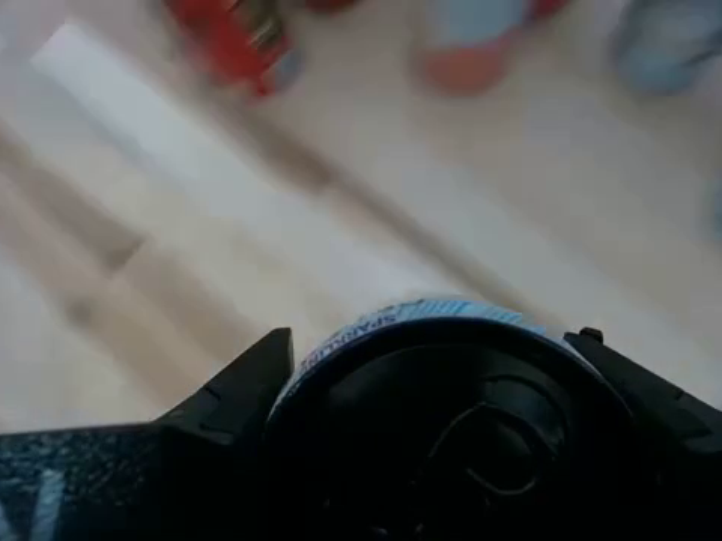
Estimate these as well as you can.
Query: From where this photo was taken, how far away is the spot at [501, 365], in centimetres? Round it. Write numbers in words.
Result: Seven centimetres.
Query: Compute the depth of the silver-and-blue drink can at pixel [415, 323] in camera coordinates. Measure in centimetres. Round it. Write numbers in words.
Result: Seven centimetres.
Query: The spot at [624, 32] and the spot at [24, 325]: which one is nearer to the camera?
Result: The spot at [624, 32].
